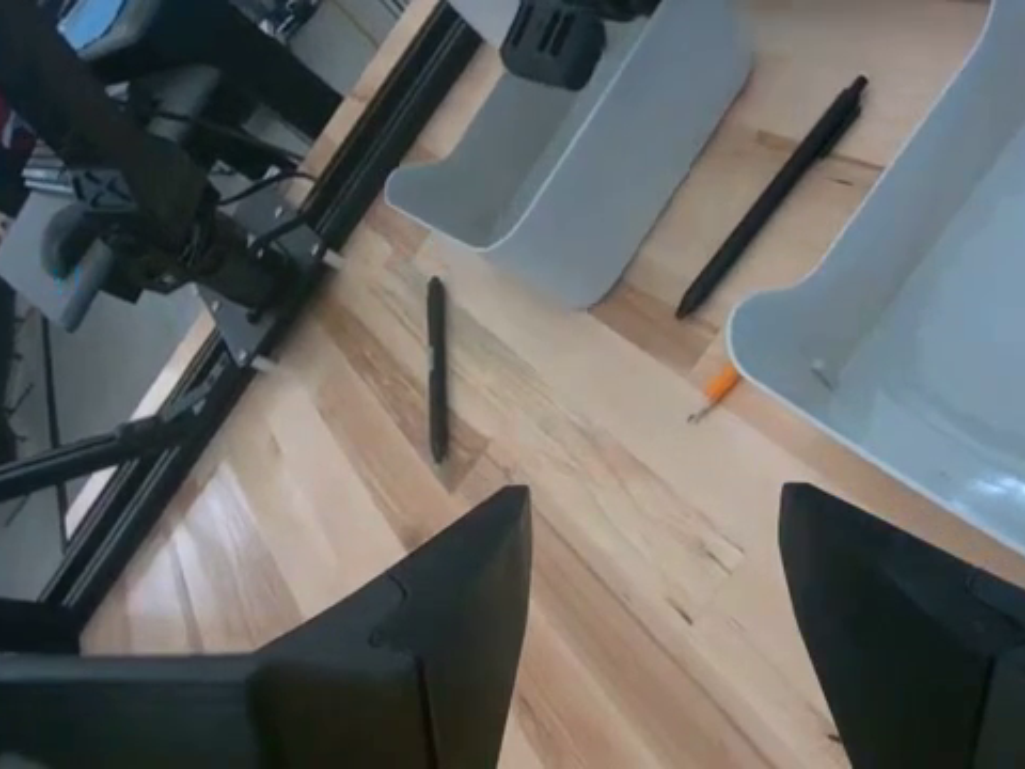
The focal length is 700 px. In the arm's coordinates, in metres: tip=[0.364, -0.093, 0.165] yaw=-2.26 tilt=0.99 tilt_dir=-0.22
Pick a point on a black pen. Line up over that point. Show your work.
Black pen: at (840, 116)
Spot straight below the gripper: (909, 642)
Offset right in the picture ≈ 0.019 m, after correcting for the viewing angle (in raw pixels, the point is left of the landing spot)
Offset up in the picture ≈ 0.237 m
Picture right, in the arm's axes = (cos(yaw), sin(yaw)) = (cos(-2.26), sin(-2.26)) = (-0.636, -0.772)
Picture up, in the arm's axes = (-sin(yaw), cos(yaw)) = (0.772, -0.636)
Move = offset right * picture right + offset up * picture up = 0.019 * (-0.636, -0.772) + 0.237 * (0.772, -0.636) = (0.171, -0.165) m
New position = tip + move = (0.364, -0.093) + (0.171, -0.165) = (0.535, -0.258) m
Distance to move = sqrt(0.171^2 + (-0.165)^2) = 0.238 m
Already lined up (within 0.02 m)? 0.238 >= 0.02, so no
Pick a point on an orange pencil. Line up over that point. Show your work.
Orange pencil: at (722, 383)
Spot straight below the gripper: (909, 642)
Offset right in the picture ≈ -0.058 m
Offset up in the picture ≈ 0.117 m
Picture right, in the arm's axes = (cos(yaw), sin(yaw)) = (cos(-2.26), sin(-2.26)) = (-0.636, -0.772)
Picture up, in the arm's axes = (-sin(yaw), cos(yaw)) = (0.772, -0.636)
Move = offset right * picture right + offset up * picture up = -0.058 * (-0.636, -0.772) + 0.117 * (0.772, -0.636) = (0.127, -0.030) m
New position = tip + move = (0.364, -0.093) + (0.127, -0.030) = (0.491, -0.123) m
Distance to move = sqrt(0.127^2 + (-0.030)^2) = 0.130 m
Already lined up (within 0.02 m)? 0.130 >= 0.02, so no
